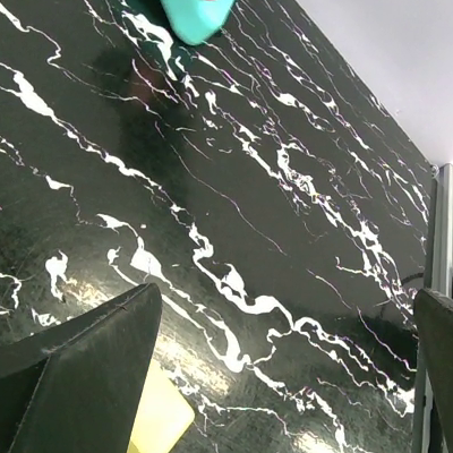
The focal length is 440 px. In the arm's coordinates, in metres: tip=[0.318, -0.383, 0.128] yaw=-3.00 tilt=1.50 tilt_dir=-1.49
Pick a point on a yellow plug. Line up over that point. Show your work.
Yellow plug: at (164, 416)
Going straight down, the gripper lands at: (158, 368)
Offset right in the picture: about 0.007 m
Offset up in the picture: about -0.020 m
Picture right, in the arm's axes = (cos(yaw), sin(yaw)) = (cos(-3.00), sin(-3.00)) = (-0.990, -0.141)
Picture up, in the arm's axes = (-sin(yaw), cos(yaw)) = (0.141, -0.990)
Move = offset right * picture right + offset up * picture up = 0.007 * (-0.990, -0.141) + (-0.020) * (0.141, -0.990) = (-0.010, 0.019) m
Goal = tip + move = (0.318, -0.383) + (-0.010, 0.019) = (0.308, -0.364) m
Length of the move = sqrt((-0.010)^2 + 0.019^2) = 0.021 m
Lined up before the move (within 0.02 m)? 0.021 >= 0.02, so no
